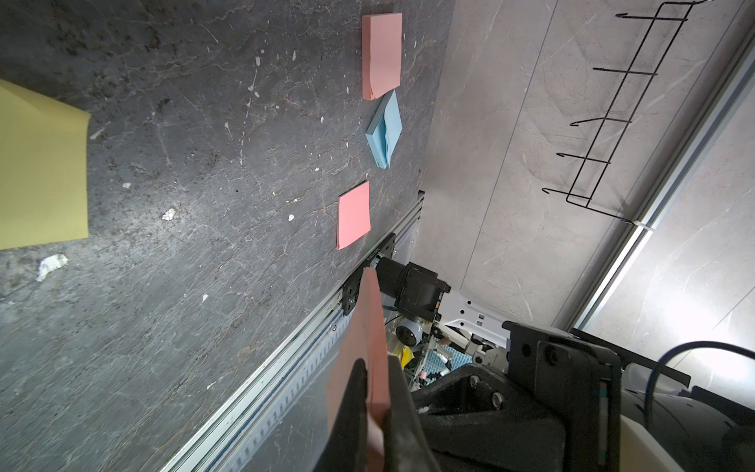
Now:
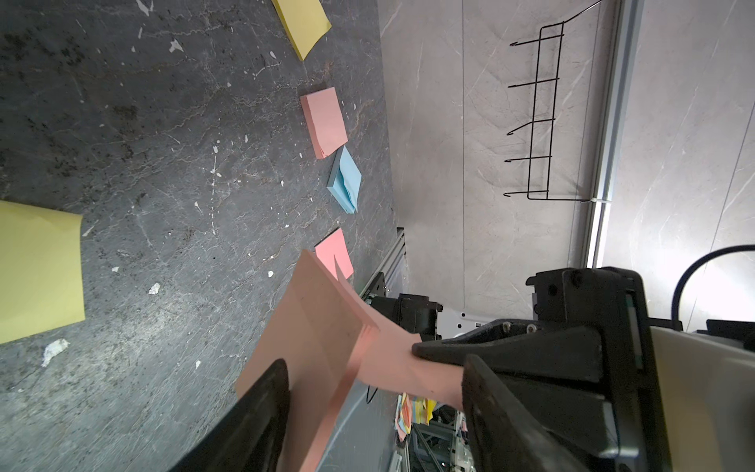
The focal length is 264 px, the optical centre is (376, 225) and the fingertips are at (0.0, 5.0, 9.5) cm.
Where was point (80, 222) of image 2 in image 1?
[88, 120]
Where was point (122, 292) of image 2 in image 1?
[133, 213]
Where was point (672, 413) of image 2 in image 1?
out of view
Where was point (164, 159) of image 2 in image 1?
[196, 59]
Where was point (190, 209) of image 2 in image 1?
[219, 129]
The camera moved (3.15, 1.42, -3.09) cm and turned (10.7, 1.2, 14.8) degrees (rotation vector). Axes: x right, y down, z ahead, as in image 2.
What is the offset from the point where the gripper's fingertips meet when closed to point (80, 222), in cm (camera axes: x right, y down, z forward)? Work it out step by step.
Match in image 1: (88, 120)
Lens distortion: small, but non-square pixels can throw off triangulation
Depth by eye ≈ 14.4 cm
Right of the camera = (x - centre x) × depth / focal length = (80 - 376) × 14.4 / 264 = -16.1 cm
Down from the camera = (y - centre y) × depth / focal length = (222 - 225) × 14.4 / 264 = -0.2 cm
Offset = (right, down, depth) - fingertips = (-16.1, -0.2, 14.4) - (0.0, 5.0, 9.5) = (-16.1, -5.2, 4.9) cm
Is that point where the fingertips would close? no
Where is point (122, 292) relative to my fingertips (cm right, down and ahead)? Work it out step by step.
Match in image 1: (133, 213)
Lens distortion: small, but non-square pixels can throw off triangulation
Depth by eye ≈ 16.7 cm
Right of the camera ≈ -16.1 cm
Down from the camera ≈ 4.0 cm
Offset = (right, down, depth) - fingertips = (-16.1, 4.0, 16.7) - (0.0, 5.0, 9.5) = (-16.1, -1.0, 7.2) cm
Is that point where the fingertips would close? no
